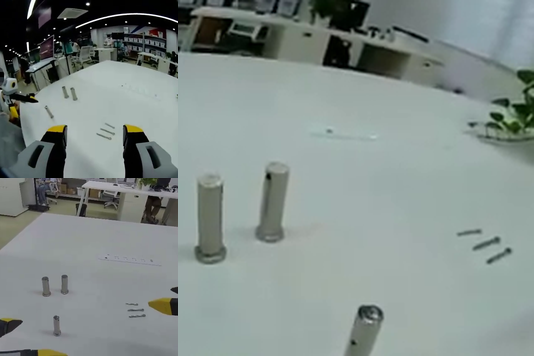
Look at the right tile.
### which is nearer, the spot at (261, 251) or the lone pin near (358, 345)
The lone pin near (358, 345) is nearer the lens.

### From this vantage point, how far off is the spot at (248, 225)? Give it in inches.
Around 12.1 in.

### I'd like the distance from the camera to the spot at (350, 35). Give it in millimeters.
3121 mm from the camera.

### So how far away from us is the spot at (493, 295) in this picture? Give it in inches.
I'd estimate 11.6 in.

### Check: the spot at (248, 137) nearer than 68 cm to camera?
yep

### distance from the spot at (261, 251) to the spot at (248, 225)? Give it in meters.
~0.037 m

